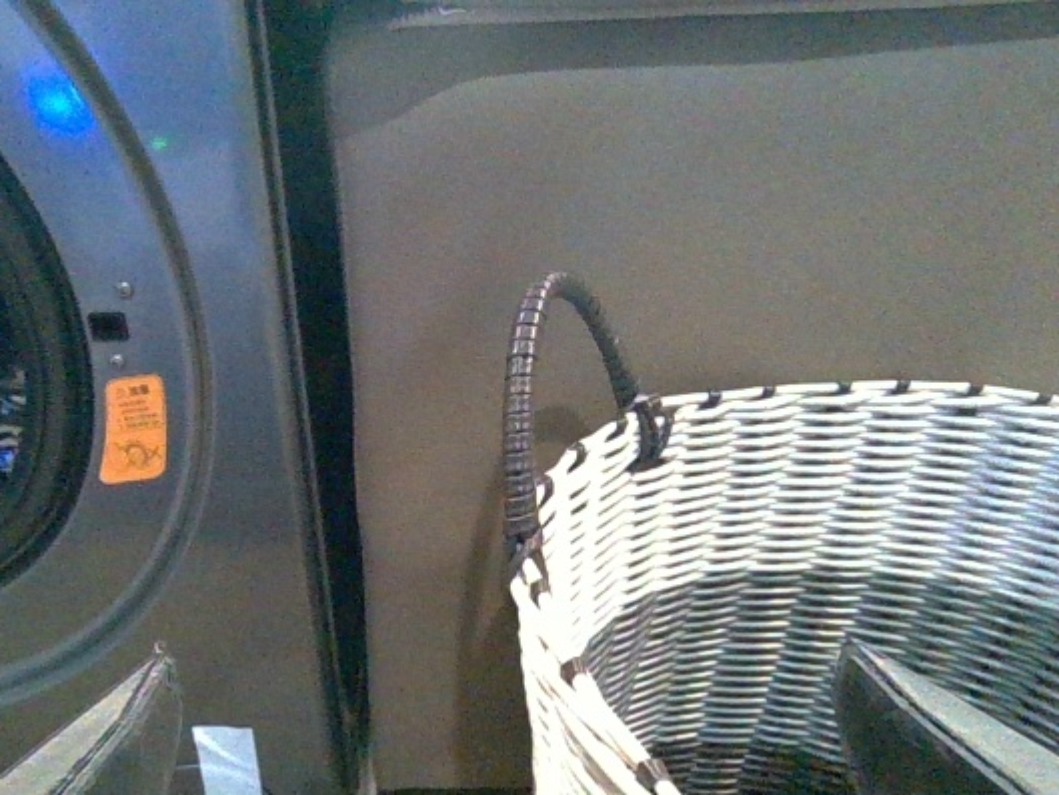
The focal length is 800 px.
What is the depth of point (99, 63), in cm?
33.6
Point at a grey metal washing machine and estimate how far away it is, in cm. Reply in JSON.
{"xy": [49, 455], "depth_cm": 44.3}
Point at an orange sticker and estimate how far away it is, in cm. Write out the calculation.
Location: (133, 399)
Endpoints: (107, 427), (167, 432)
Size in pixels = √((167 - 107)² + (432 - 427)²) = 60 px
Real size ≈ 3.3 cm
Distance = focal length × real size / size in pixels = 800 × 3.3 / 60 = 44.0 cm
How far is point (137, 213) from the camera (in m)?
0.370
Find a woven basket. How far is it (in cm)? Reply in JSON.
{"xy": [707, 545], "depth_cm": 44.6}
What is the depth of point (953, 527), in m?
0.452
